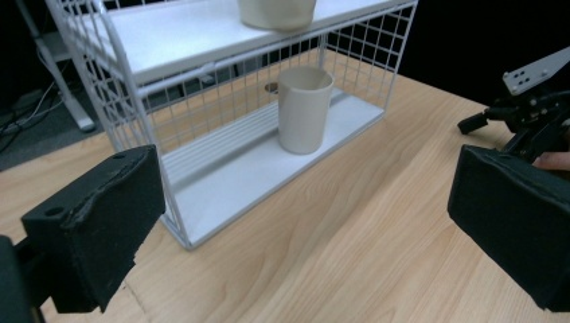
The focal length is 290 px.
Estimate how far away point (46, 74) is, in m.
1.73
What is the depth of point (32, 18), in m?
1.54
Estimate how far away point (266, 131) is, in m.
0.46
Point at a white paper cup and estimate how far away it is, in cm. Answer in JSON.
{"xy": [305, 82], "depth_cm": 40.6}
